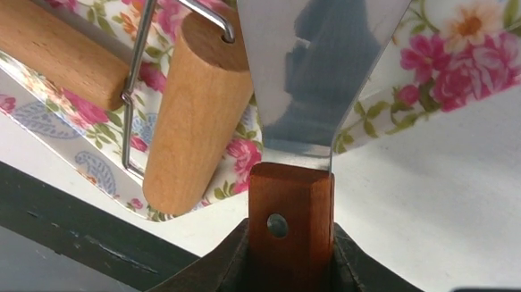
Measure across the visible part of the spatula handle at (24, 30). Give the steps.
True size ≈ 2.3 cm
Edges: (10, 55), (38, 6)
Size in the image = sqrt((38 - 10)^2 + (55 - 6)^2) = 56 px
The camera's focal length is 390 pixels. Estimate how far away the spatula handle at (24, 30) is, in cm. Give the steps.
Depth = focal length * true size / size in the image = 390 * 2.3 / 56 = 16.0 cm
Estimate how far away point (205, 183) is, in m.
0.185
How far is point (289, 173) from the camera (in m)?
0.107
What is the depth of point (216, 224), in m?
0.257
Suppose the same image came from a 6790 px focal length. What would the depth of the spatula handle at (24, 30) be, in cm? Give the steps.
Depth = focal length * true size / size in the image = 6790 * 2.3 / 56 = 278.9 cm
